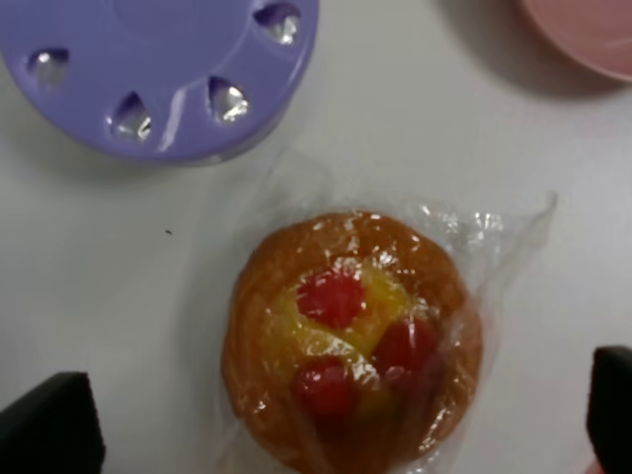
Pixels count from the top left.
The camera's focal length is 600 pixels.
Would you say the pastry seen at (351, 347) is behind the spot at pixel (152, 372), depth-wise, from the camera's view?
No.

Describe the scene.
A round, glossy golden-brown pastry with a yellow center and three red pieces on top lies in clear plastic wrap on a white surface. Above it is a round purple object with teardrop-shaped openings, and part of a pink object shows in the top right corner. Dark gripper fingers are visible at the lower left and right edges.

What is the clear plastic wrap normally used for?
Packaging and protecting items

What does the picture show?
A round item that looks like a pastry in clear wrap sits on a white surface near a purple round object and a pink object, between two dark gripper tips.

